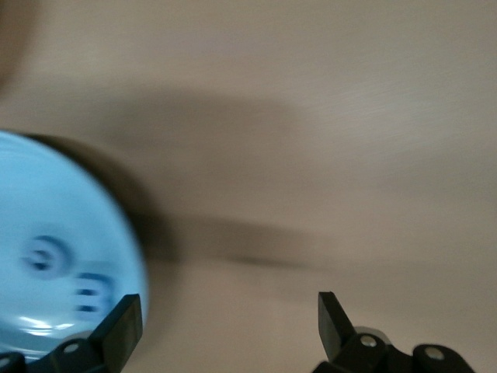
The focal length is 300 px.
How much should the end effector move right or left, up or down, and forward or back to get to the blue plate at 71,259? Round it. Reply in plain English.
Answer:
The arm brings its fingertips to the blue plate at 71,259 by translating the gripper 11 cm to the left, 0 cm up and 5 cm forward.
